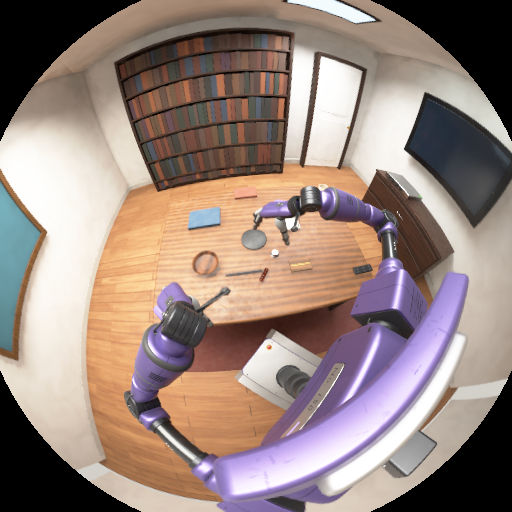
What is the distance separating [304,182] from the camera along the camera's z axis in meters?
2.759

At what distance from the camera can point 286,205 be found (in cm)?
69.5

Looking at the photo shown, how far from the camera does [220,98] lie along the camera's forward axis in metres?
1.701

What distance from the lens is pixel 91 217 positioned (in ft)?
5.710

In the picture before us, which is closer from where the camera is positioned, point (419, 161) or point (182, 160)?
point (419, 161)

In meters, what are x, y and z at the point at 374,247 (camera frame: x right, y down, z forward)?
(1.718, -0.123, 2.033)

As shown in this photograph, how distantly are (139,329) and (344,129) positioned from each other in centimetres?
454.6

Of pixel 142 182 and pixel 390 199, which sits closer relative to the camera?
pixel 390 199

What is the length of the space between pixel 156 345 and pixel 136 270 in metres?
2.064

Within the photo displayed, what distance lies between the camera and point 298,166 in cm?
307.5

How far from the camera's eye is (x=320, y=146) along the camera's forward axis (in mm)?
2672

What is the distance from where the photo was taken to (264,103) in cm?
172.8

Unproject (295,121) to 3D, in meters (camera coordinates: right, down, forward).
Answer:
(0.731, -2.490, 2.376)

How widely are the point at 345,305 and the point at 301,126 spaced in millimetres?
3120

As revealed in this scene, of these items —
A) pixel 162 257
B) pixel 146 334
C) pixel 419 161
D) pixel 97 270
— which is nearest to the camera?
pixel 146 334

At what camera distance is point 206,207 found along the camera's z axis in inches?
54.00

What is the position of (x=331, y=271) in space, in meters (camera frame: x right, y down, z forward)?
(0.507, 0.104, 1.055)

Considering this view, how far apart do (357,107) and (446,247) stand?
275.8 cm

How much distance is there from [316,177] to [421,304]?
10.260 ft

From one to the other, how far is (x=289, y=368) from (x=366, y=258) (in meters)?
1.728

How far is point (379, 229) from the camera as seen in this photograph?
2.226ft

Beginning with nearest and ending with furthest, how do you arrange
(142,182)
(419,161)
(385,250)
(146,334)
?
(146,334) < (385,250) < (419,161) < (142,182)

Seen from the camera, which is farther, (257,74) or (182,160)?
(182,160)
